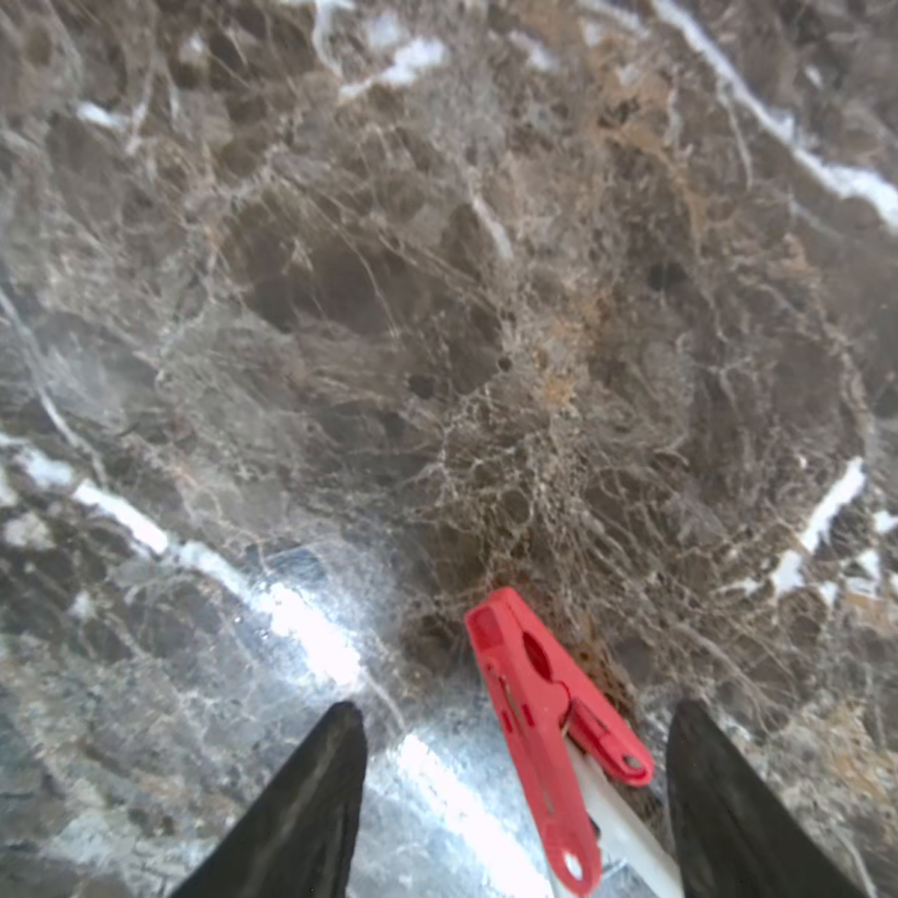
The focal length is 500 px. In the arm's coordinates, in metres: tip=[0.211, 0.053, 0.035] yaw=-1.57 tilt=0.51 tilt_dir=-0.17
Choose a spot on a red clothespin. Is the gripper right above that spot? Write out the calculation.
Red clothespin: at (550, 724)
Spot straight below the gripper: (507, 699)
Error right in the picture ≈ 0.008 m
Error up in the picture ≈ -0.004 m
Picture right, in the arm's axes = (cos(yaw), sin(yaw)) = (cos(-1.57), sin(-1.57)) = (0.001, -1.000)
Picture up, in the arm's axes = (-sin(yaw), cos(yaw)) = (1.000, 0.001)
Move = error right × picture right + error up × picture up = 0.008 × (0.001, -1.000) + (-0.004) × (1.000, 0.001) = (-0.004, -0.008) m
Goal = tip + move = (0.211, 0.053) + (-0.004, -0.008) = (0.207, 0.045) m
Distance to move = √((-0.004)² + (-0.008)²) = 0.009 m
Lined up (within 0.02 m)? 0.009 < 0.02, so yes
